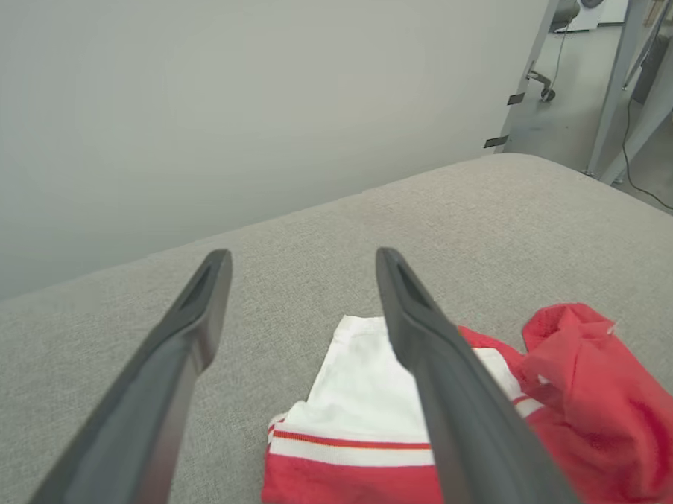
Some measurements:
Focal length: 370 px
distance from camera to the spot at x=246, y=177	58 cm
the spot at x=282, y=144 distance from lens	58 cm
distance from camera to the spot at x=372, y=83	58 cm
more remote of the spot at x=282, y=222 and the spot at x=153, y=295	the spot at x=282, y=222
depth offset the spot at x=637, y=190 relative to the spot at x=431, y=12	103 cm
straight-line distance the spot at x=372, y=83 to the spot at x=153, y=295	47 cm
